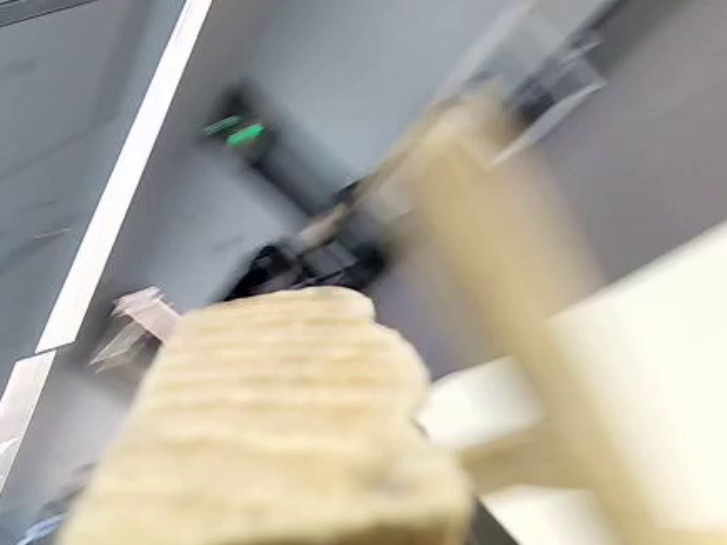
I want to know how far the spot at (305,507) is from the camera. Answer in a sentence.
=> From the viewpoint of this photo, the spot at (305,507) is 4.6 centimetres away.
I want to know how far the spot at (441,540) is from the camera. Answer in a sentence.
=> From the viewpoint of this photo, the spot at (441,540) is 4.9 centimetres away.
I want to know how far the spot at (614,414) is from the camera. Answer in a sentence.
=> From the viewpoint of this photo, the spot at (614,414) is 17.3 centimetres away.
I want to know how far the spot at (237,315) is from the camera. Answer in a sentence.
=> From the viewpoint of this photo, the spot at (237,315) is 8.5 centimetres away.
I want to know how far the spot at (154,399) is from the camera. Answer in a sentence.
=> From the viewpoint of this photo, the spot at (154,399) is 6.5 centimetres away.
